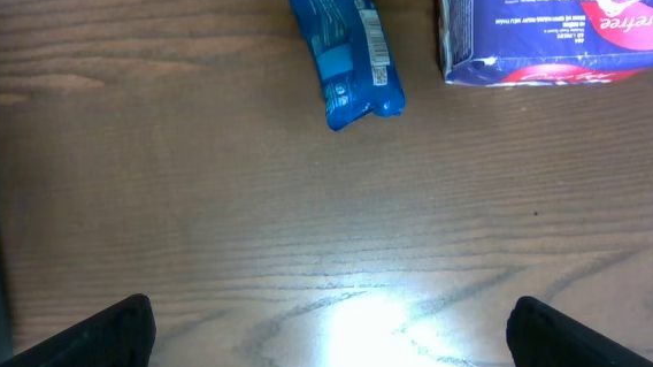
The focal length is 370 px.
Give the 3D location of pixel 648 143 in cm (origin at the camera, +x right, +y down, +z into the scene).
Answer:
(22.8, -2.8, 26.1)

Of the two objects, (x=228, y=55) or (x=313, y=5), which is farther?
(x=228, y=55)

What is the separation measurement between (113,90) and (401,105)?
210 millimetres

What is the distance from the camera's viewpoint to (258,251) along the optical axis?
27.8cm

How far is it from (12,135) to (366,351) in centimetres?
31.4

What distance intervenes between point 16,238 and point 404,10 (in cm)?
33.8

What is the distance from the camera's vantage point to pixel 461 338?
275 millimetres

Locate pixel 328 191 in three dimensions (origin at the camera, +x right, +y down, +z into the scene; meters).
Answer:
(0.001, 0.006, 0.273)

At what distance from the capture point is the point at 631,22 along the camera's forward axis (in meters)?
0.205

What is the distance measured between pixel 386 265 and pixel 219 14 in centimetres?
21.9

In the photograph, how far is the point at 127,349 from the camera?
0.286 ft

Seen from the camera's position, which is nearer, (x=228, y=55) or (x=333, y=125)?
(x=333, y=125)

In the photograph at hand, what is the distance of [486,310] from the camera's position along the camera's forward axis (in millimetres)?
273

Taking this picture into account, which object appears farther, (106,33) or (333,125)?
(106,33)

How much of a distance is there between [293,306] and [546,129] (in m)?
0.224

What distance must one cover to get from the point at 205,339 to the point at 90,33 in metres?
0.244

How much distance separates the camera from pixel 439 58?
0.264 meters

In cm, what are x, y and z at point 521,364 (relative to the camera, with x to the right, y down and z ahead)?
(4.8, 4.4, 9.0)

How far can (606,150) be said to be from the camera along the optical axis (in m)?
0.262

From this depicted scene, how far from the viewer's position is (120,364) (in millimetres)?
85

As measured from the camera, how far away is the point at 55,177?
28.1cm
